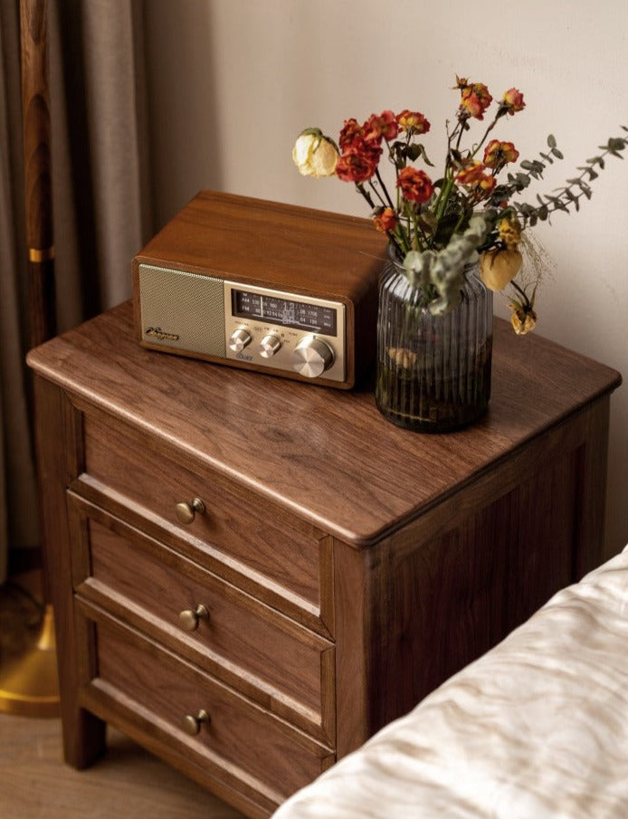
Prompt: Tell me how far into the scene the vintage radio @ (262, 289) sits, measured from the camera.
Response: Around 80.1in.

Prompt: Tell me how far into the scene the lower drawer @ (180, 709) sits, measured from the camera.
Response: Around 88.7in.

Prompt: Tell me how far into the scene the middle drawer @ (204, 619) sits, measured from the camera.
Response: Around 84.2in.

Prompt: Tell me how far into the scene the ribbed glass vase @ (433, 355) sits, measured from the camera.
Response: Around 76.7in.

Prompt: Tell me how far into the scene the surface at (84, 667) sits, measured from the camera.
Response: Around 93.0in.

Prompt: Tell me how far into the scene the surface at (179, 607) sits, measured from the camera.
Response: Around 85.5in.

